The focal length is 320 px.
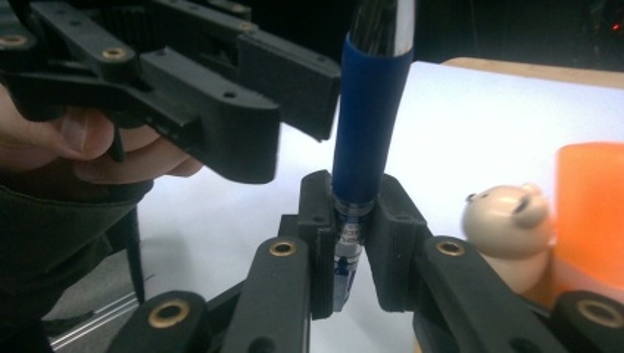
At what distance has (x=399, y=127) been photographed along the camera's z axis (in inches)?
14.79

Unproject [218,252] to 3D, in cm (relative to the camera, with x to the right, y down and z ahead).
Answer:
(-7.6, 6.1, 26.1)

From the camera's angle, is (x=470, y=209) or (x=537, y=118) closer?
(x=470, y=209)

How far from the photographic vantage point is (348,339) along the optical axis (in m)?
0.181

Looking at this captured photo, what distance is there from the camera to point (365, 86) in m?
0.062

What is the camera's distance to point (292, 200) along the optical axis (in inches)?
11.75

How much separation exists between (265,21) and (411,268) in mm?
1158

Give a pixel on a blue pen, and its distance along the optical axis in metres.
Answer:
(368, 125), 0.068 metres

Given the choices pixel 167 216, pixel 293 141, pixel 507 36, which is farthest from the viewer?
pixel 507 36

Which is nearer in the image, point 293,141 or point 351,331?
point 351,331

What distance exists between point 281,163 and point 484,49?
4.261ft

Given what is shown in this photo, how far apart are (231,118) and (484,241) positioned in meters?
0.086

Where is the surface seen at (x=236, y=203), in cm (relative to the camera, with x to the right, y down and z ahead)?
(-7.4, 2.5, 31.2)

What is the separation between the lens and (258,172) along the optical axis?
0.087 m

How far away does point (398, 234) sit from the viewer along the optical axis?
7.6cm

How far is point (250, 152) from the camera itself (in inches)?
3.26

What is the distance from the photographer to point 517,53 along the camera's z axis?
4.178ft

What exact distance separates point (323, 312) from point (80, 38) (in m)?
0.098
